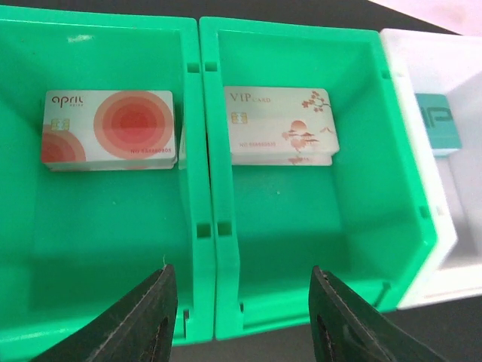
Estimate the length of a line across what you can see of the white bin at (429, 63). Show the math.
True size ≈ 19.2 cm
Opposite edges: (431, 33), (449, 299)
Size in pixels = √((449 - 431)² + (299 - 33)²) = 267 px
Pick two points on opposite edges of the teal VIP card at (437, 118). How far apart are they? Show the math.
True size ≈ 5.8 cm
Opposite edges: (430, 94), (449, 154)
Size in pixels = √((449 - 430)² + (154 - 94)²) = 63 px
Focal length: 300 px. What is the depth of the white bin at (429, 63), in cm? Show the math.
Distance = focal length × true size / size in pixels = 300 × 19.2 / 267 = 21.6 cm
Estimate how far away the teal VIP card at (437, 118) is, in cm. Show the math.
Distance = focal length × true size / size in pixels = 300 × 5.8 / 63 = 27.6 cm
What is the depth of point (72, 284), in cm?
19.1
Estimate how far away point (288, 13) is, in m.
0.299
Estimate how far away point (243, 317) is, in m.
0.165
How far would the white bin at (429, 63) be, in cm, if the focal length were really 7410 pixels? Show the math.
Distance = focal length × true size / size in pixels = 7410 × 19.2 / 267 = 532.9 cm
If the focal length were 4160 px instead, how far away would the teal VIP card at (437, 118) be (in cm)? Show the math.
Distance = focal length × true size / size in pixels = 4160 × 5.8 / 63 = 383.0 cm
